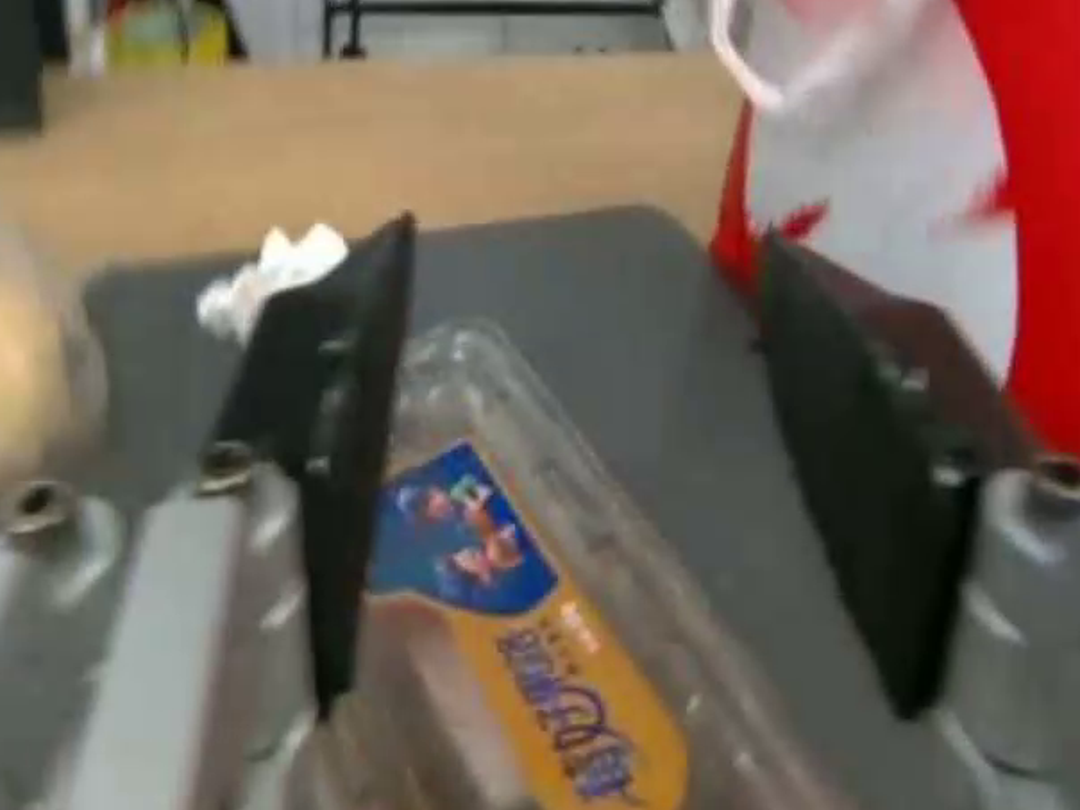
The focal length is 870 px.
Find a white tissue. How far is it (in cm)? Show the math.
Pixel: (231, 306)
Opposite edges: (206, 330), (327, 228)
Apparent span = sqrt((327 - 206)**2 + (330 - 228)**2) = 158 px
Real span ~ 6.5 cm
Distance from the camera = focal length * real span / apparent span = 870 * 6.5 / 158 = 35.8 cm
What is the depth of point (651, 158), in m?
0.625
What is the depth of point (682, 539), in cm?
32.0
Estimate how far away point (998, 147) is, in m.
0.278
